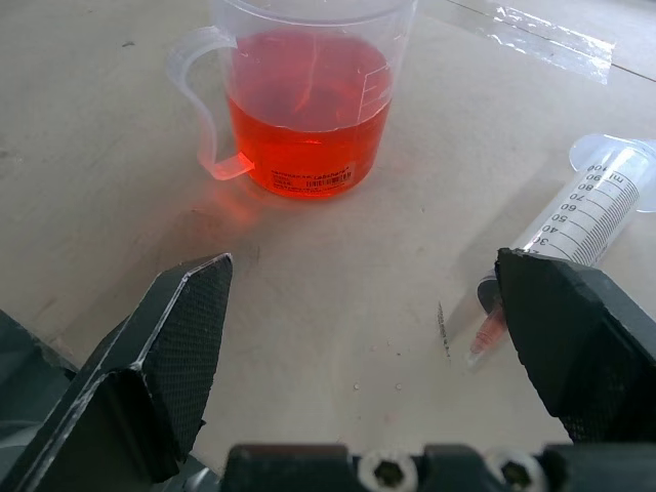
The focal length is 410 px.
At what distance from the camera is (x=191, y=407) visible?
71mm

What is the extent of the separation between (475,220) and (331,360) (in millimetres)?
105

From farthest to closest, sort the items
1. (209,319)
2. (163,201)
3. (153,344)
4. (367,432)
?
1. (163,201)
2. (367,432)
3. (209,319)
4. (153,344)

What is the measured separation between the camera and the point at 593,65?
0.296m

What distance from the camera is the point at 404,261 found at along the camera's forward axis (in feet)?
0.644

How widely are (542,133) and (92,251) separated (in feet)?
0.865

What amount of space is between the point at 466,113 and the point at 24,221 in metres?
0.256

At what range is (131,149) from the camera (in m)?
0.226

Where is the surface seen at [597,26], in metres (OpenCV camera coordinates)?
(0.223, -0.180, 0.326)

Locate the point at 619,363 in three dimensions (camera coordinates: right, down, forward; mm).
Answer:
(46, 18, 61)

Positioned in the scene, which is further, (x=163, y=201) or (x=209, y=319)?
(x=163, y=201)

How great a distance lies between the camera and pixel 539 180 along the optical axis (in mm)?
227

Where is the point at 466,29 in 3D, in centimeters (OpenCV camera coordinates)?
(11.2, -17.0, 31.2)

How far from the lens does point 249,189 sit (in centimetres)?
21.4

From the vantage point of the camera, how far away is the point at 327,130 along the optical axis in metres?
0.178

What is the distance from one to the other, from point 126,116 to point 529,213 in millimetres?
236

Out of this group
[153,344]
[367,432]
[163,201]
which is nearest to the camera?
[153,344]

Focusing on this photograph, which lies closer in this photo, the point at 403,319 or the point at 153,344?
the point at 153,344

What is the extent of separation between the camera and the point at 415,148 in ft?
0.771

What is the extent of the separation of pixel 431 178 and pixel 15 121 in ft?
0.788

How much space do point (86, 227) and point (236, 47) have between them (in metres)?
0.117

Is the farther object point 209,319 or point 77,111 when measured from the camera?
point 77,111

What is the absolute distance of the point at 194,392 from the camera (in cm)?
7.3
